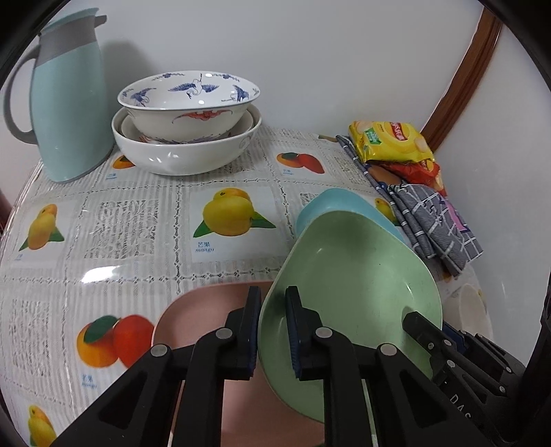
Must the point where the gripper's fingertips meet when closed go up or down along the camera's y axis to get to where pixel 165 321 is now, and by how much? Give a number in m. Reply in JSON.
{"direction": "down", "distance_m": 0.024}

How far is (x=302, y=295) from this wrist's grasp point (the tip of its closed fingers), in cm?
2.2

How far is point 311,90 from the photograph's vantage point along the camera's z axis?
34.3 cm

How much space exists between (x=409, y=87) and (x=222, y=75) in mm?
471

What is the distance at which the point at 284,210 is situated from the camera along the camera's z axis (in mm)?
251

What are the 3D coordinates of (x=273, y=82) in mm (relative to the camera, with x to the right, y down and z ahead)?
(3, -290, 311)

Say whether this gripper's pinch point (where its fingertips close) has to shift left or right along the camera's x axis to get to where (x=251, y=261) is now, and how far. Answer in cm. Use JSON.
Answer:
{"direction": "left", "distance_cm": 2.0}

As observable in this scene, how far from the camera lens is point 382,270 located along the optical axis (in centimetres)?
16.4

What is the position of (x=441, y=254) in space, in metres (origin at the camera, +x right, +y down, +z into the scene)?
(0.270, 0.023, 0.257)

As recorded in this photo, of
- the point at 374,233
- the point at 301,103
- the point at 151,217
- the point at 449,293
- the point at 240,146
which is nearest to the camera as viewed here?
the point at 374,233

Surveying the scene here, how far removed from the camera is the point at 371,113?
417mm

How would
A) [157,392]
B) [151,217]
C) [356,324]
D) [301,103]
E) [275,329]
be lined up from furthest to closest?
1. [301,103]
2. [151,217]
3. [356,324]
4. [275,329]
5. [157,392]

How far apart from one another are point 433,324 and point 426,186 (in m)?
0.40

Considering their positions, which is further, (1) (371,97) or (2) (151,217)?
(1) (371,97)

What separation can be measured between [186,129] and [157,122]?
1.28 inches

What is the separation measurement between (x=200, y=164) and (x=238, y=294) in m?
0.14

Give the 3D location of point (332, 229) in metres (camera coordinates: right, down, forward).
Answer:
(0.046, -0.008, 0.159)

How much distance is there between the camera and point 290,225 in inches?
9.54

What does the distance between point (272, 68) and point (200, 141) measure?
0.23m

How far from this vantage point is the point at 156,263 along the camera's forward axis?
6.79 inches

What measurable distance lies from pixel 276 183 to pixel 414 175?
1.139 feet

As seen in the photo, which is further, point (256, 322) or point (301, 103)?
point (301, 103)

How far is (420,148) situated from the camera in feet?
1.09

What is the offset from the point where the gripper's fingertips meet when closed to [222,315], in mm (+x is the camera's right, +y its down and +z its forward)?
(-39, 25, 28)

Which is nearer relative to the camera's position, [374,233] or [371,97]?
[374,233]

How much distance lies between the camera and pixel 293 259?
5.34 inches

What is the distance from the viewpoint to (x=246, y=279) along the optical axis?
19.1 cm
